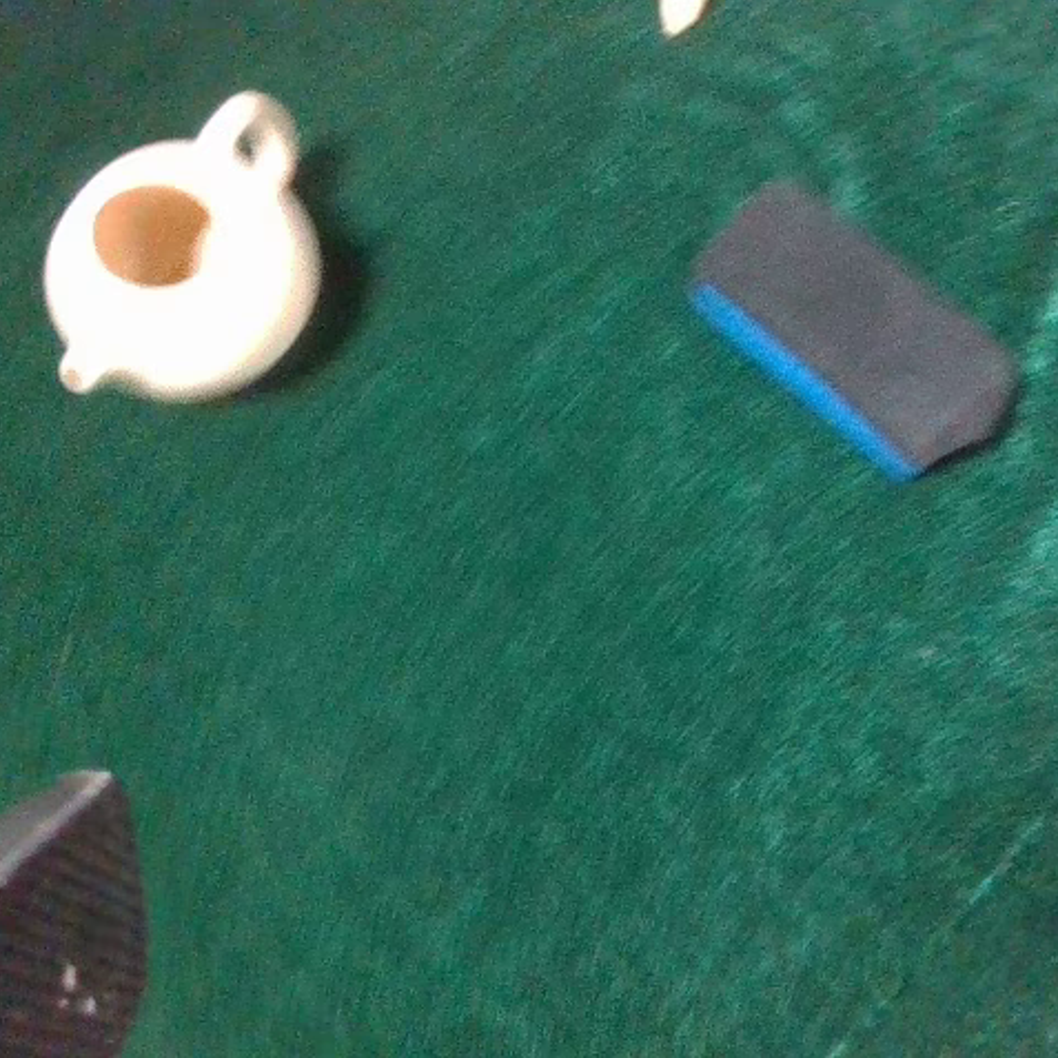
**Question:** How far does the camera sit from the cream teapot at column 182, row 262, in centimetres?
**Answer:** Approximately 49.8 centimetres.

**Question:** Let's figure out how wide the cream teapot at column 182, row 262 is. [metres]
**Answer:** That'd be about 0.093 metres.

